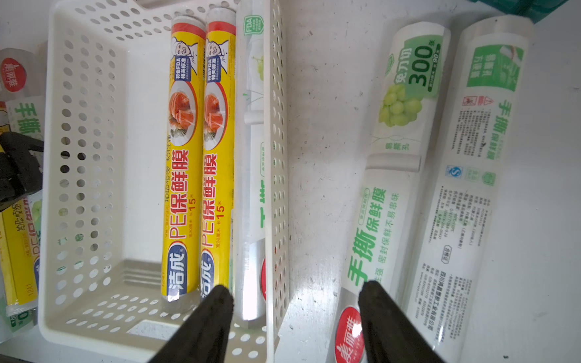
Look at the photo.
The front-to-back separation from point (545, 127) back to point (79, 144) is 5.7 cm.
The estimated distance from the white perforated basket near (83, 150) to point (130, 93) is 9.3 cm.
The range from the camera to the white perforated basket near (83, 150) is 26.3 cm.
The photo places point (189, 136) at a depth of 24.8 cm.
